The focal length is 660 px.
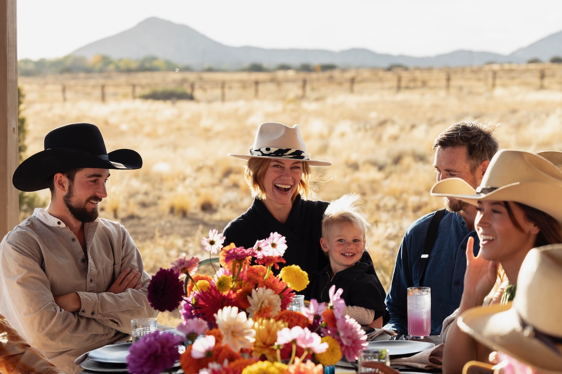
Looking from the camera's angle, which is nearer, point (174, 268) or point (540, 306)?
point (540, 306)

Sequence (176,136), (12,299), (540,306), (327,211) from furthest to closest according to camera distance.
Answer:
(176,136), (327,211), (12,299), (540,306)

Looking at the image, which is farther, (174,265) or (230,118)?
(230,118)

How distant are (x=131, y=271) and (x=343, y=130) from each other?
19.7m

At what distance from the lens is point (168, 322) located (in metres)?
9.44

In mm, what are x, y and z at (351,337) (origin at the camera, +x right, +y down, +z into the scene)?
(196, 421, 1843)

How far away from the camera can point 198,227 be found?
15299 millimetres

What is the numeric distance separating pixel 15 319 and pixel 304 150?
1.89 meters

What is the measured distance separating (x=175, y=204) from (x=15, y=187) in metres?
12.6

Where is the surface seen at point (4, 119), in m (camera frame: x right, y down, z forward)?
(-1.55, -0.38, 3.69)

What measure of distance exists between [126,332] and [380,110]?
23.2 meters

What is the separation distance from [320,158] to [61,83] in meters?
14.6

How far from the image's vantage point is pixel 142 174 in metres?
19.2

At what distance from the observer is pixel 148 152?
68.9 ft

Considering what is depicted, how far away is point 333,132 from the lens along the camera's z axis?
2273 cm

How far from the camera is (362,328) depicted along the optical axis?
121 inches

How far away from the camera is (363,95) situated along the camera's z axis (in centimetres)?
2850

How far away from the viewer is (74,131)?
3535 millimetres

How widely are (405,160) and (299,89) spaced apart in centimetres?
1206

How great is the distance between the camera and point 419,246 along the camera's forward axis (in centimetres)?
381

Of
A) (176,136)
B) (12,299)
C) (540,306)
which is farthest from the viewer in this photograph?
(176,136)

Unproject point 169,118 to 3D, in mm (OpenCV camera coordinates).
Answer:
(-4151, -2558, 24510)

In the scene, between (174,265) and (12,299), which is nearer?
(174,265)
